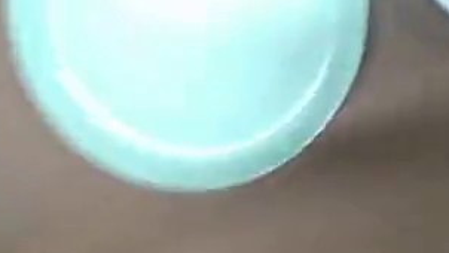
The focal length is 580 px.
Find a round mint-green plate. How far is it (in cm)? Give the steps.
Location: (186, 5)
Opposite edges: (5, 3), (367, 3)
Size in the image = 367 - 5 = 362 px
Physical size ~ 19.1 cm
Depth = focal length * physical size / size in the image = 580 * 19.1 / 362 = 30.6 cm
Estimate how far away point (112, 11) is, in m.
0.311
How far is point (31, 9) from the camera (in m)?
0.315
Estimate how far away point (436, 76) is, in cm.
28.6
